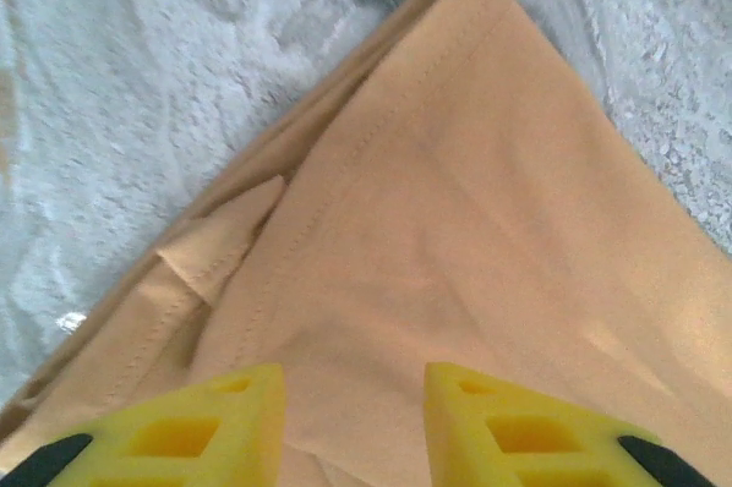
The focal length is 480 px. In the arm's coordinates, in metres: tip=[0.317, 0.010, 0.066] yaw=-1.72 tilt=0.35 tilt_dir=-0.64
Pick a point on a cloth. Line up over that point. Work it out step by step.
Cloth: at (447, 207)
Spot straight below the gripper: (323, 302)
Error right in the picture ≈ 0.037 m
Error up in the picture ≈ 0.028 m
Picture right, in the arm's axes = (cos(yaw), sin(yaw)) = (cos(-1.72), sin(-1.72)) = (-0.149, -0.989)
Picture up, in the arm's axes = (-sin(yaw), cos(yaw)) = (0.989, -0.149)
Move = error right × picture right + error up × picture up = 0.037 × (-0.149, -0.989) + 0.028 × (0.989, -0.149) = (0.022, -0.041) m
Goal = tip + move = (0.317, 0.010) + (0.022, -0.041) = (0.339, -0.031) m
Length of the move = √(0.022² + (-0.041)²) = 0.047 m
Lined up before moving (within 0.02 m)? 0.047 ≥ 0.02, so no
